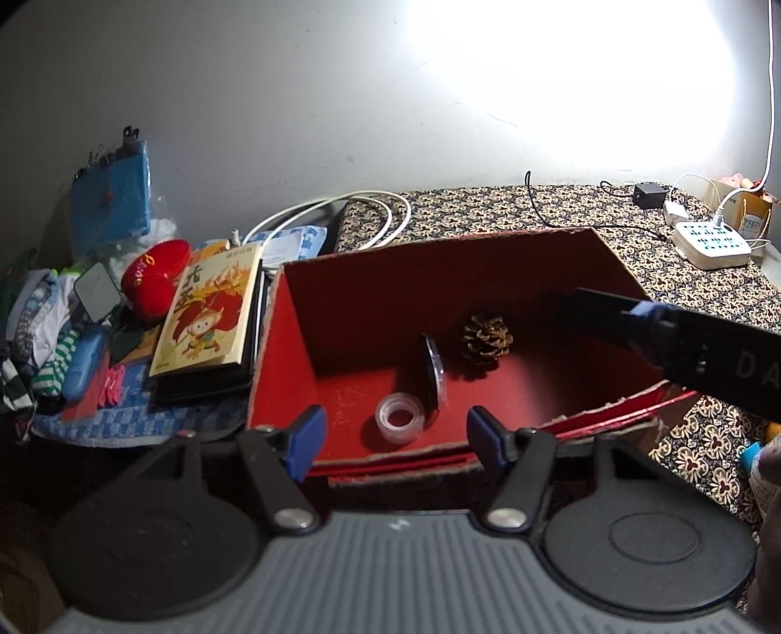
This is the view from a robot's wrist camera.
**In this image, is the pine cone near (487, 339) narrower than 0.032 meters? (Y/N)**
N

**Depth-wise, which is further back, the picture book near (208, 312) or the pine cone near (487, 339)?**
the picture book

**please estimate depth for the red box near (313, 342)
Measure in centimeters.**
~34.3 centimeters

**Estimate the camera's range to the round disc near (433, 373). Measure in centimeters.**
~31.0 centimeters

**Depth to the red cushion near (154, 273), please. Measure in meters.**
~0.463 meters

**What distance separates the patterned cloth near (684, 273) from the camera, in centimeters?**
~41.4 centimeters

